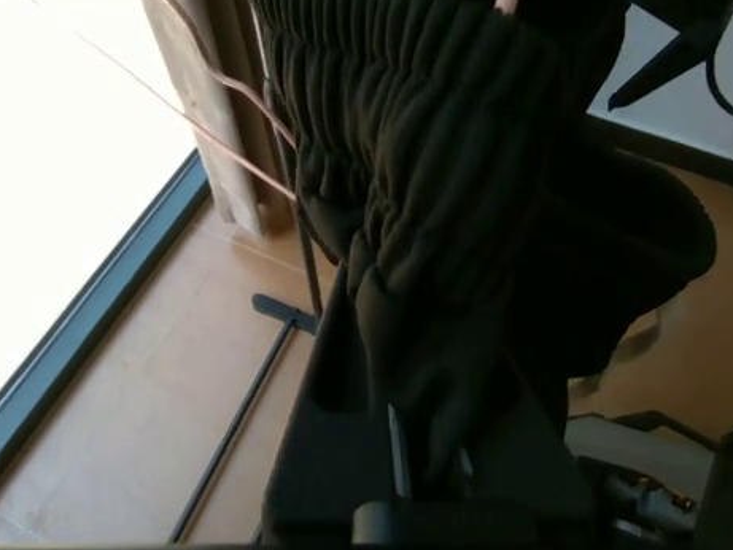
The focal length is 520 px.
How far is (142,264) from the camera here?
1.417 metres

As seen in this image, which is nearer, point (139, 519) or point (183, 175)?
point (139, 519)

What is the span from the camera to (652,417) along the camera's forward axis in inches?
39.64

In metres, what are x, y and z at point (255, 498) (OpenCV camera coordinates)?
(-0.251, 0.501, 1.147)

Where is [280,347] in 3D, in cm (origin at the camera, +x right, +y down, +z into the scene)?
(-22.2, 18.6, 132.1)

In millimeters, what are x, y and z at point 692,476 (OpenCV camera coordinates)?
(577, 358, 918)

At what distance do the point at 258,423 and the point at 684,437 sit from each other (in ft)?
2.994

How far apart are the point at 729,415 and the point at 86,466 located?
1511mm

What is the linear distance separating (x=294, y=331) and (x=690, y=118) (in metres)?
1.211

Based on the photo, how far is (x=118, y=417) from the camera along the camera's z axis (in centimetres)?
125.0

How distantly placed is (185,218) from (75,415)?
1.988 ft

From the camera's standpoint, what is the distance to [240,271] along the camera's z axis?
1441 mm

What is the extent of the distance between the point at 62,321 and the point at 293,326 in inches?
23.88

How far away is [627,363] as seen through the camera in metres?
1.278

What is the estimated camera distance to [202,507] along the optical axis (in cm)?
114.4

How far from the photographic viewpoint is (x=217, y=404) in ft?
4.130

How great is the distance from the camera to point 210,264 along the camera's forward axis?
4.778 ft

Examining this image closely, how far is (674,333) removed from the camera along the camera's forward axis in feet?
4.308

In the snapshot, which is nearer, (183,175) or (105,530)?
(105,530)

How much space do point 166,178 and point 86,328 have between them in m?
0.500
